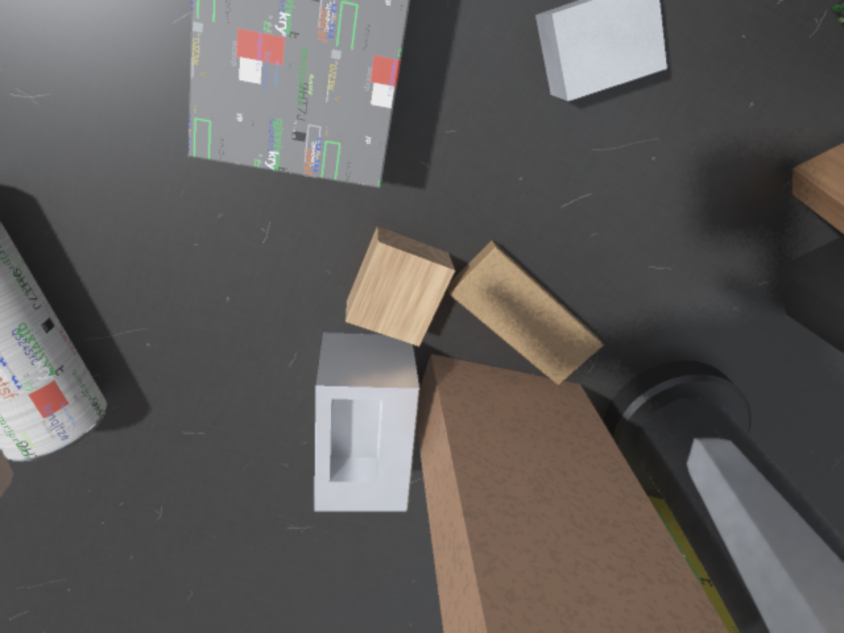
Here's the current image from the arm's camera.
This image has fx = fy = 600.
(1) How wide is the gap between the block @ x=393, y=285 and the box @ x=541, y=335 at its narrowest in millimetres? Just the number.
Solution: 7
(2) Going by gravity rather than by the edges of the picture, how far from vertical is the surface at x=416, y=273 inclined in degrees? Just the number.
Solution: 90
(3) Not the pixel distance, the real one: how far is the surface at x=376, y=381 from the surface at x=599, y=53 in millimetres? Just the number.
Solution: 185
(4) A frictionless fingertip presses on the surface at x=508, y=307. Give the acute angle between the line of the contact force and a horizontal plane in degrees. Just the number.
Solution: 90
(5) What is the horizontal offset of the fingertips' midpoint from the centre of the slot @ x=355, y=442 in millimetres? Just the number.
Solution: 134
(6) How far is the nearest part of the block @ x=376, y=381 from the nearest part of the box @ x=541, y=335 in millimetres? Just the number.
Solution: 37
